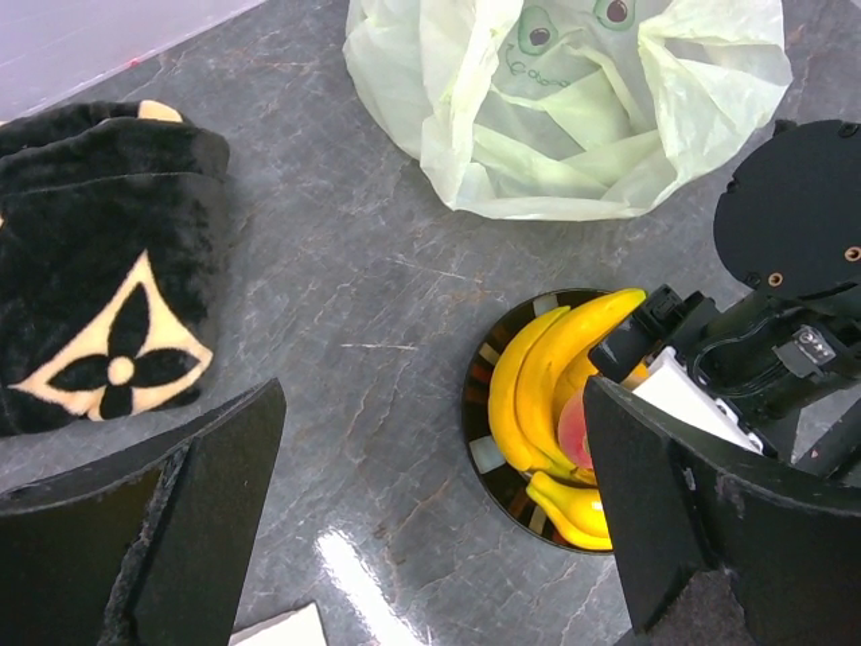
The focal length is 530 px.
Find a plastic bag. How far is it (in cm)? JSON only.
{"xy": [540, 108], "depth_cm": 55.4}
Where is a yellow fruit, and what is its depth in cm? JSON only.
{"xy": [513, 443], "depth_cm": 39.8}
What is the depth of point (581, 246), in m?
0.518
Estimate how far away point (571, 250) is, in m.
0.516
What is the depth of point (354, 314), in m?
0.479
